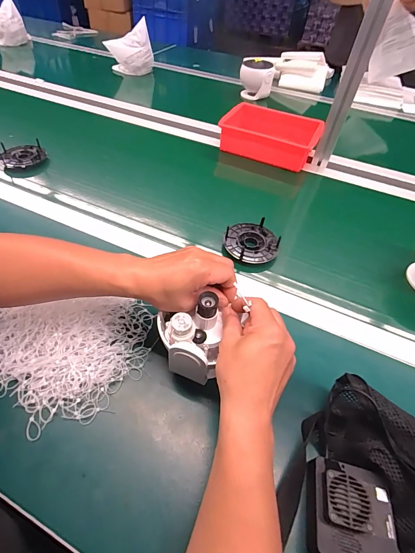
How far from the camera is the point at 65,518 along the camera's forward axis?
311mm

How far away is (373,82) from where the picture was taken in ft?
3.420

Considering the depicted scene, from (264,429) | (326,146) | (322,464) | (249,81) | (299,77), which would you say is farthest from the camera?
(299,77)

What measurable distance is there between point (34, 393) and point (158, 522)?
19.8 centimetres

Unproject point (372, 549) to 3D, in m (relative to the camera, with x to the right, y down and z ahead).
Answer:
(0.145, 0.238, 0.289)

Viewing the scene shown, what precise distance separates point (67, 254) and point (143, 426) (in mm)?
222

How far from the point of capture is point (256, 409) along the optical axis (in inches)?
11.02

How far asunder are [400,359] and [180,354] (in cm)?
32.3

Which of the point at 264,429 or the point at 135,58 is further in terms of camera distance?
the point at 135,58

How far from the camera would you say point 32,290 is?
1.076 ft

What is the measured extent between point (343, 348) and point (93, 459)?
356mm

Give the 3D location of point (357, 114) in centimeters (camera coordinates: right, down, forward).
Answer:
(57.9, -63.0, 113.1)

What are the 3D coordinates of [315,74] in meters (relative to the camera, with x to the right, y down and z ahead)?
(0.408, -0.765, 1.088)

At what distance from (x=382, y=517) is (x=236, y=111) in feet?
2.771

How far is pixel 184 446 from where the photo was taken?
36.0 cm

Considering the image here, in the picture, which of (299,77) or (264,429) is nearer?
(264,429)

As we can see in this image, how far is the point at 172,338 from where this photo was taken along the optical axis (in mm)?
342

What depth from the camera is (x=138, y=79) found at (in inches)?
44.72

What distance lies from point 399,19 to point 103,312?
1.277 meters

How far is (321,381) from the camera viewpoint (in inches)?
16.44

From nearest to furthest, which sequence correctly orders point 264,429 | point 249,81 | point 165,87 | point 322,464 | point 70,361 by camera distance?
1. point 264,429
2. point 322,464
3. point 70,361
4. point 249,81
5. point 165,87

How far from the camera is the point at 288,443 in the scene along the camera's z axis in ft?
1.213

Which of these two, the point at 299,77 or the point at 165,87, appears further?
the point at 165,87
